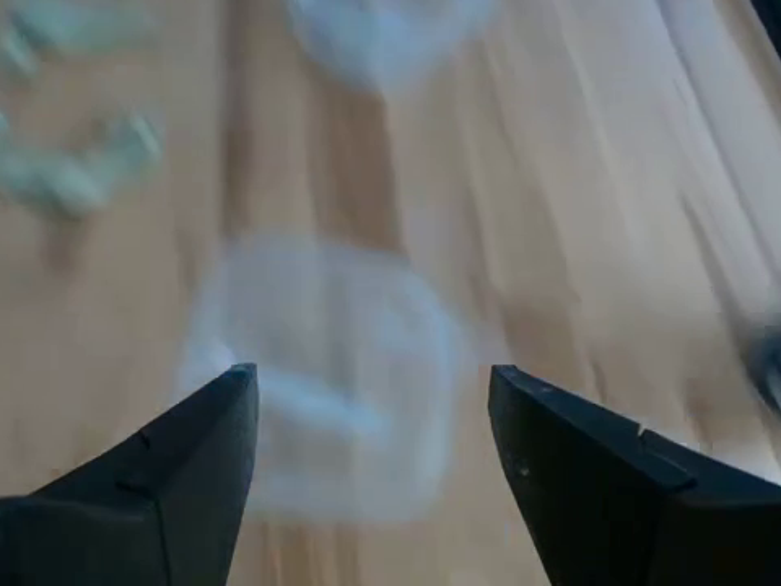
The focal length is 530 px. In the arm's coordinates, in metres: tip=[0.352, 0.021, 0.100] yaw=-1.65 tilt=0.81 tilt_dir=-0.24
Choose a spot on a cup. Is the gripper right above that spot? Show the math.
Cup: pixel (322, 367)
Where the gripper would land: (306, 460)
Gap right in the picture ≈ 0.006 m
Gap up in the picture ≈ 0.039 m
Picture right, in the arm's axes = (cos(yaw), sin(yaw)) = (cos(-1.65), sin(-1.65)) = (-0.079, -0.997)
Picture up, in the arm's axes = (-sin(yaw), cos(yaw)) = (0.997, -0.079)
Move = gap right × picture right + gap up × picture up = 0.006 × (-0.079, -0.997) + 0.039 × (0.997, -0.079) = (0.038, -0.009) m
Goal = tip + move = (0.352, 0.021) + (0.038, -0.009) = (0.390, 0.012) m
Length of the move = √(0.038² + (-0.009)²) = 0.039 m
Lined up (within 0.02 m)? 0.039 ≥ 0.02, so no
